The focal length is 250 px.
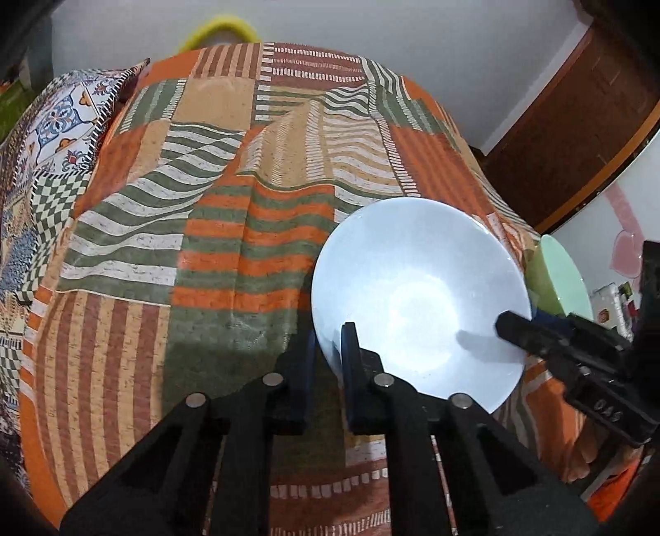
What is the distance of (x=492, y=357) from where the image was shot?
0.13m

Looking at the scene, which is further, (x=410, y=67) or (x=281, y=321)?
(x=410, y=67)

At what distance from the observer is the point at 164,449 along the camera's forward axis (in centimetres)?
4.4

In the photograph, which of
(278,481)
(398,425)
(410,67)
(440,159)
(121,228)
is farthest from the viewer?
(410,67)

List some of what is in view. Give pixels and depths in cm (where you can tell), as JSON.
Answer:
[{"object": "green bowl", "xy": [556, 276]}, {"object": "bedspread", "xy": [206, 205], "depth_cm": 15.7}, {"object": "white bowl", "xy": [420, 288], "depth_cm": 16.9}]

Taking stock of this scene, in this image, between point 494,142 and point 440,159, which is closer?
point 440,159

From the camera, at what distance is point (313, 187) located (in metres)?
0.20

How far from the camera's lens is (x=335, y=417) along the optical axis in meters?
0.12

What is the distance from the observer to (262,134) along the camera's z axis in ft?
0.74

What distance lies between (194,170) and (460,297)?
245 millimetres

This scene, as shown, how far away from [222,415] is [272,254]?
108 millimetres

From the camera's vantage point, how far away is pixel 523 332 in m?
0.12

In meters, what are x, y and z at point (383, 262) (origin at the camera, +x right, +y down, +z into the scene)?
(0.034, -0.003, 0.164)

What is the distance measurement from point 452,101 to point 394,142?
5.178 feet

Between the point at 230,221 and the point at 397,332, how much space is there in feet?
0.43

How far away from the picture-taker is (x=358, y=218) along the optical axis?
0.476 feet

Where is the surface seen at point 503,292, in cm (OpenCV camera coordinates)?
(11.9, 1.8, 14.6)

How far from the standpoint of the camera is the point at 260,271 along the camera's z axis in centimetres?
14.8
